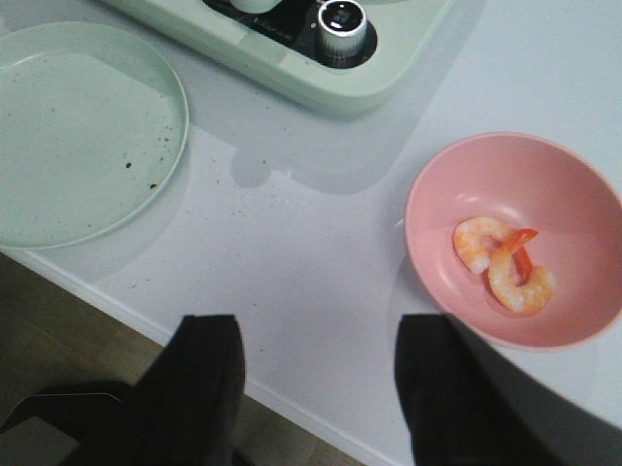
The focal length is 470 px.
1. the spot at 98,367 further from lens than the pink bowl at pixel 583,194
Yes
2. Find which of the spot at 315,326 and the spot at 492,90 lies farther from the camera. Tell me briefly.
The spot at 492,90 is further away.
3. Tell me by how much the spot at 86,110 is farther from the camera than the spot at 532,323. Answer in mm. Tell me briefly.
Around 61 mm deeper.
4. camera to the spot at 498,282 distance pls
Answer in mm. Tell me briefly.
305 mm, roughly.
